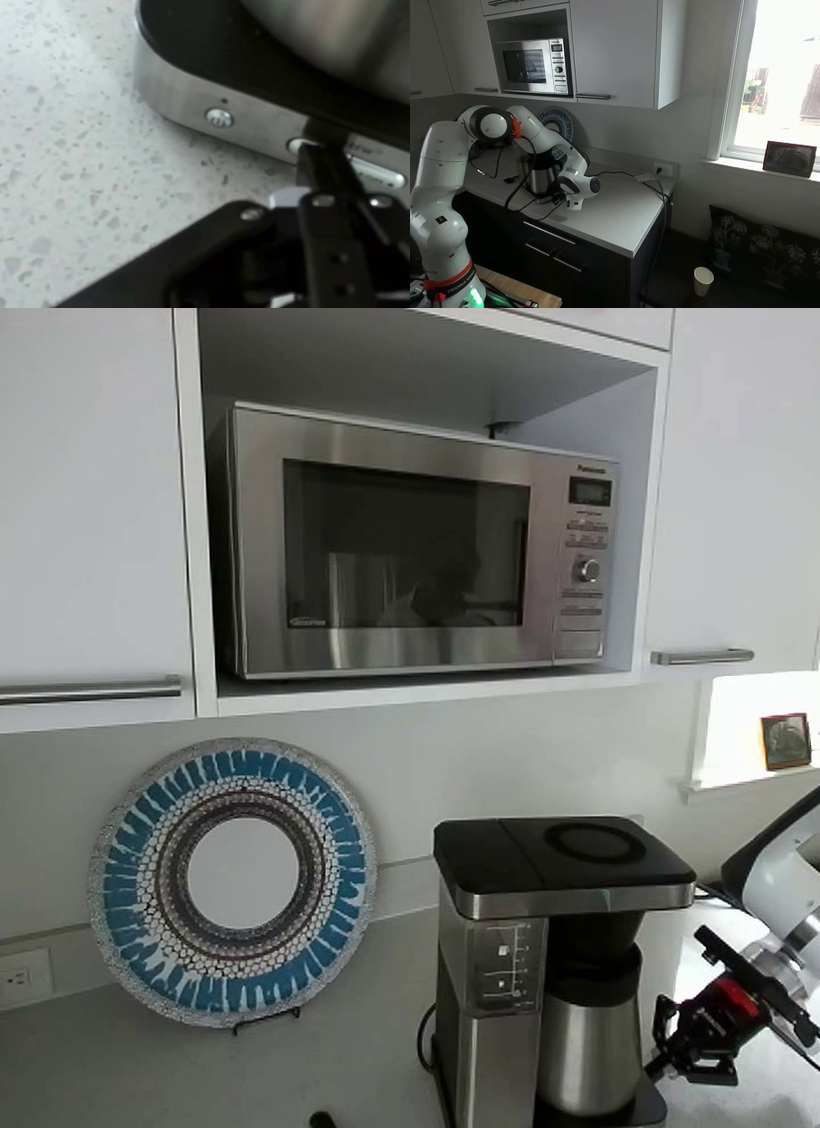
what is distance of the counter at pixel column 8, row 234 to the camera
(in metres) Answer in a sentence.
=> The counter at pixel column 8, row 234 has a depth from the camera of 0.157 meters.
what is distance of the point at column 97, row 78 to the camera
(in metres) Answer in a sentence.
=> The point at column 97, row 78 has a depth from the camera of 0.198 meters.
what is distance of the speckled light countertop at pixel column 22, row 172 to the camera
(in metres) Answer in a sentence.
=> The speckled light countertop at pixel column 22, row 172 has a depth from the camera of 0.169 meters.
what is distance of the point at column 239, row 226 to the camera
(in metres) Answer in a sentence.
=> The point at column 239, row 226 has a depth from the camera of 0.115 meters.
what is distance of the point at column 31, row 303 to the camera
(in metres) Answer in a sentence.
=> The point at column 31, row 303 has a depth from the camera of 0.147 meters.
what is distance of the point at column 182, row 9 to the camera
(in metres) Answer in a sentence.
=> The point at column 182, row 9 has a depth from the camera of 0.175 meters.
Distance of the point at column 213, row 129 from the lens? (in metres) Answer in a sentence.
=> From the lens, the point at column 213, row 129 is about 0.176 meters away.
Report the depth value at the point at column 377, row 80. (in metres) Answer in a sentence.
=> In camera coordinates, the point at column 377, row 80 has a depth of 0.159 meters.
